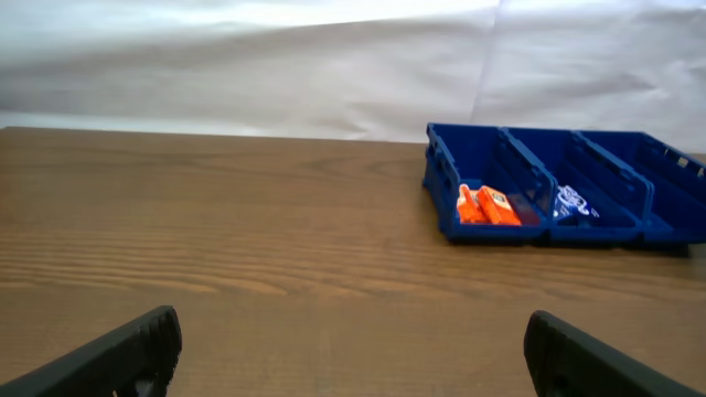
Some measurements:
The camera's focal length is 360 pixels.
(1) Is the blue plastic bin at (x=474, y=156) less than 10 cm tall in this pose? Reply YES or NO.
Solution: YES
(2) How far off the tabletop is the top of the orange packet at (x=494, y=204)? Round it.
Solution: 5 cm
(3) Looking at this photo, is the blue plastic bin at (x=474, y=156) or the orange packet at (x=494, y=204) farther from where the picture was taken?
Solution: the blue plastic bin
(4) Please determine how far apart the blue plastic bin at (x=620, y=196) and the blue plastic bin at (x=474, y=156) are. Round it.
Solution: 16 cm
